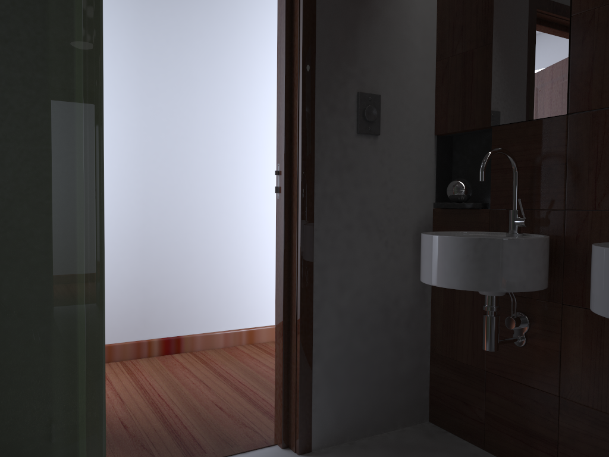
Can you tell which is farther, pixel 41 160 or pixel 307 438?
pixel 307 438

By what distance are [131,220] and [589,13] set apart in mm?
2576

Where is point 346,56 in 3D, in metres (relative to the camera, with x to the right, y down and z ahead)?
(0.16, -0.67, 2.06)

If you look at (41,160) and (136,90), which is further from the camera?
(136,90)

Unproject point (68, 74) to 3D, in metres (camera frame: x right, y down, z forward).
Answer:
(-0.40, -0.26, 0.90)

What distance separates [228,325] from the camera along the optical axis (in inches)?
140

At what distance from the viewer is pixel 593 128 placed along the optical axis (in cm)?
168

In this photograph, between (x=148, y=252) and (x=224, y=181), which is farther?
(x=224, y=181)

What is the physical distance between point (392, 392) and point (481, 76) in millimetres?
1345

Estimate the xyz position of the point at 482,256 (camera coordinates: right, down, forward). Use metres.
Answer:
(0.55, 0.08, 1.62)

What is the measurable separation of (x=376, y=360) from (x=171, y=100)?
209cm

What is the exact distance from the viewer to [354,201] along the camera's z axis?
2107 millimetres

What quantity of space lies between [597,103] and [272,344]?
101 inches

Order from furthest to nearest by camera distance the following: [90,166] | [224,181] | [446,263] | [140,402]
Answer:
1. [224,181]
2. [140,402]
3. [446,263]
4. [90,166]

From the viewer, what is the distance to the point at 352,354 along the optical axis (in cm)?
214

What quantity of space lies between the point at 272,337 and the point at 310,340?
5.64 feet

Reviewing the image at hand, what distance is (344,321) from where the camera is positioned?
2109mm

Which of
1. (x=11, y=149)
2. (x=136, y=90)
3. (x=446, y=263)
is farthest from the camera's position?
(x=136, y=90)

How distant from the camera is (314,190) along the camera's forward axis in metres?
2.02

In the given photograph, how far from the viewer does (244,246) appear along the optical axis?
11.8 ft

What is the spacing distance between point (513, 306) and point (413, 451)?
69 cm

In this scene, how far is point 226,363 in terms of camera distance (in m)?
3.18

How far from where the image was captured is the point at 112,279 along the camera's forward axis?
10.4ft
